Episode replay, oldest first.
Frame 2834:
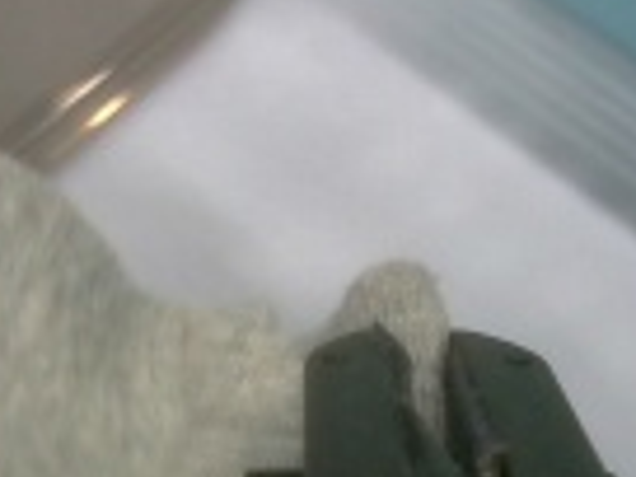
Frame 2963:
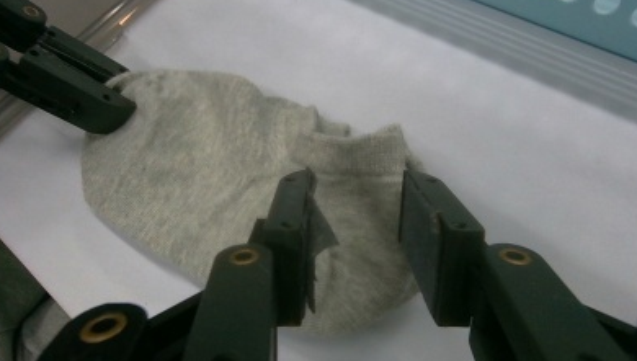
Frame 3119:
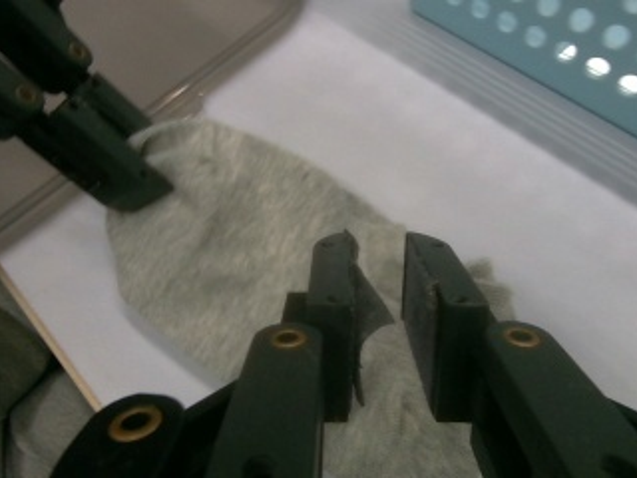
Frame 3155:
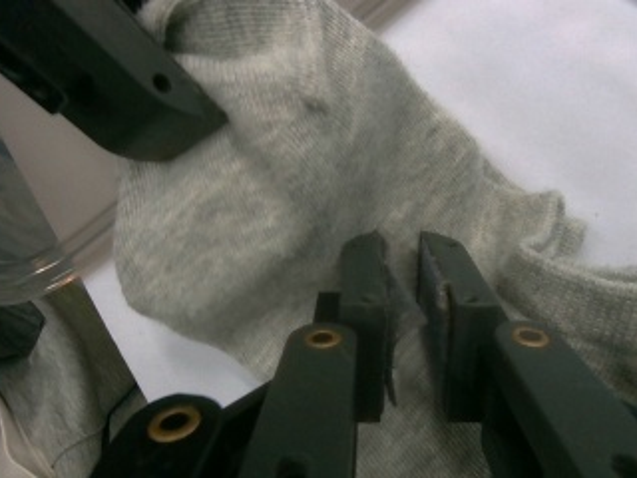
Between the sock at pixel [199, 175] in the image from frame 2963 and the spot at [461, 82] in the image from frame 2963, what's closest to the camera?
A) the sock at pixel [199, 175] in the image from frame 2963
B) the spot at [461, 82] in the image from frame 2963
A
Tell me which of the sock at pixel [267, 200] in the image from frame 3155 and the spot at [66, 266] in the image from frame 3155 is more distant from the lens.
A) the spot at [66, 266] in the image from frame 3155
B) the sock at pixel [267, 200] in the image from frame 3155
A
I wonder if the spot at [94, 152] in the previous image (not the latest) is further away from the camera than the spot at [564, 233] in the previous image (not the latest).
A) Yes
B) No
B
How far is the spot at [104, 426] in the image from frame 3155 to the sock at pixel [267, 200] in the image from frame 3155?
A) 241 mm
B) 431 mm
A
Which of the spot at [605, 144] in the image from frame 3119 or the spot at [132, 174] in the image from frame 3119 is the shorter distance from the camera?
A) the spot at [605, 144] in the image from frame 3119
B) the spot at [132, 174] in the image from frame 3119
B
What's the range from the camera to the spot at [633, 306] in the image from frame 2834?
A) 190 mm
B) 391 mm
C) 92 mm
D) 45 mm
A
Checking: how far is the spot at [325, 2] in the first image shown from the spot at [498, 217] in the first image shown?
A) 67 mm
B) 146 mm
A
